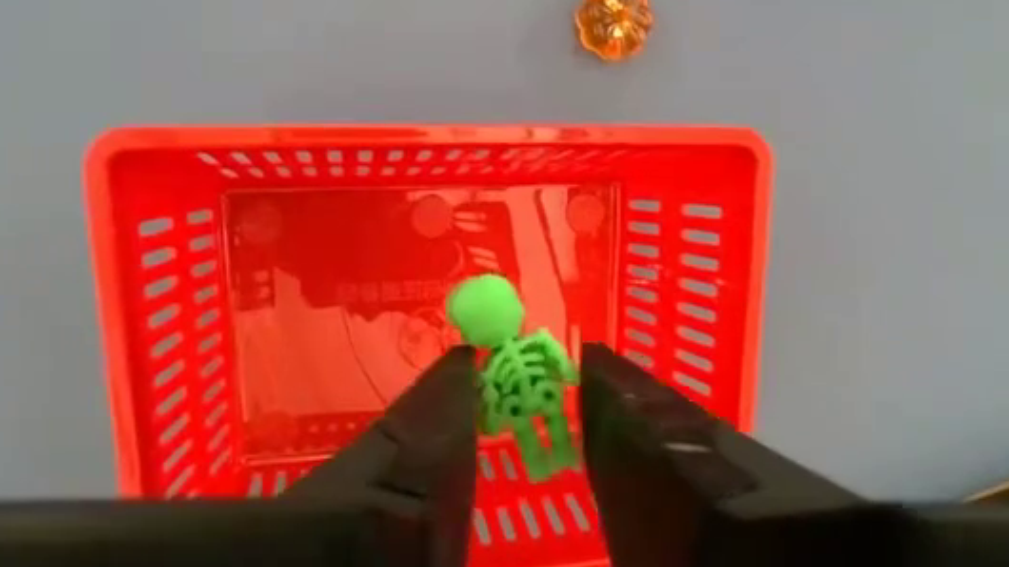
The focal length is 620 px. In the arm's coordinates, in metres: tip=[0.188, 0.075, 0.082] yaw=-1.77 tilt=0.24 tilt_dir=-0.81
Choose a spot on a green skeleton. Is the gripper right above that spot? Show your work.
Green skeleton: pixel (514, 366)
Spot straight below the gripper: (534, 375)
Error right in the picture ≈ -0.005 m
Error up in the picture ≈ 0.003 m
Picture right, in the arm's axes = (cos(yaw), sin(yaw)) = (cos(-1.77), sin(-1.77)) = (-0.198, -0.980)
Picture up, in the arm's axes = (-sin(yaw), cos(yaw)) = (0.980, -0.198)
Move = error right × picture right + error up × picture up = -0.005 × (-0.198, -0.980) + 0.003 × (0.980, -0.198) = (0.004, 0.004) m
New position = tip + move = (0.188, 0.075) + (0.004, 0.004) = (0.192, 0.079) m
Length of the move = √(0.004² + 0.004²) = 0.006 m
Lined up (within 0.02 m)? 0.006 < 0.02, so yes
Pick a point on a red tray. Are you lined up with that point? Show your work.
Red tray: pixel (153, 311)
Spot straight below the gripper: (534, 375)
Error right in the picture ≈ -0.078 m
Error up in the picture ≈ 0.005 m
Picture right, in the arm's axes = (cos(yaw), sin(yaw)) = (cos(-1.77), sin(-1.77)) = (-0.198, -0.980)
Picture up, in the arm's axes = (-sin(yaw), cos(yaw)) = (0.980, -0.198)
Move = error right × picture right + error up × picture up = -0.078 × (-0.198, -0.980) + 0.005 × (0.980, -0.198) = (0.020, 0.075) m
New position = tip + move = (0.188, 0.075) + (0.020, 0.075) = (0.208, 0.150) m
Length of the move = √(0.020² + 0.075²) = 0.078 m
Lined up (within 0.02 m)? 0.078 ≥ 0.02, so no
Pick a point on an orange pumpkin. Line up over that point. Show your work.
Orange pumpkin: pixel (615, 16)
Spot straight below the gripper: (534, 375)
Error right in the picture ≈ 0.045 m
Error up in the picture ≈ 0.082 m
Picture right, in the arm's axes = (cos(yaw), sin(yaw)) = (cos(-1.77), sin(-1.77)) = (-0.198, -0.980)
Picture up, in the arm's axes = (-sin(yaw), cos(yaw)) = (0.980, -0.198)
Move = error right × picture right + error up × picture up = 0.045 × (-0.198, -0.980) + 0.082 × (0.980, -0.198) = (0.071, -0.060) m
New position = tip + move = (0.188, 0.075) + (0.071, -0.060) = (0.259, 0.015) m
Length of the move = √(0.071² + (-0.060)²) = 0.093 m
Lined up before moving (within 0.02 m)? 0.093 ≥ 0.02, so no
